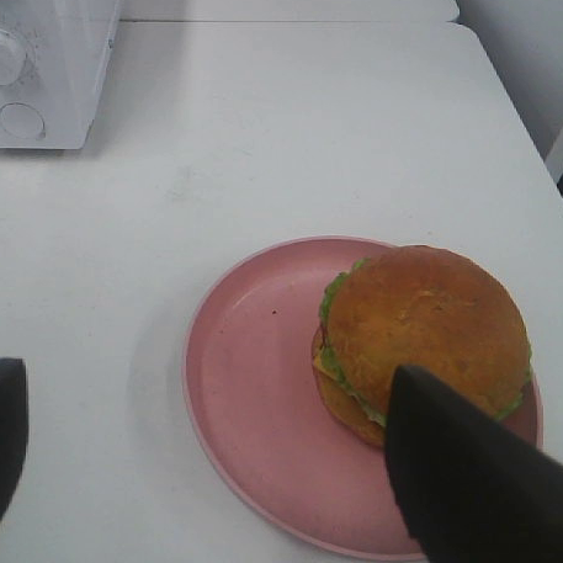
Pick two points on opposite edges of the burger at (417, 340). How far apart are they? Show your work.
Actual span ≈ 11.2 cm
Opposite edges: (313, 365), (521, 317)
Span in pixels = √((521 − 313)² + (365 − 317)²) = 213 px
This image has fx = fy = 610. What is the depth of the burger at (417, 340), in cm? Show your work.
Depth = focal length × actual span ÷ span in pixels = 610 × 11.2 ÷ 213 = 32.1 cm
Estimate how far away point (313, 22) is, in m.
0.689
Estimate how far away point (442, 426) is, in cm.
10.2
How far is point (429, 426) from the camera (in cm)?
10.7
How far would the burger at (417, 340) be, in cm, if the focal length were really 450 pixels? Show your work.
Depth = focal length × actual span ÷ span in pixels = 450 × 11.2 ÷ 213 = 23.7 cm
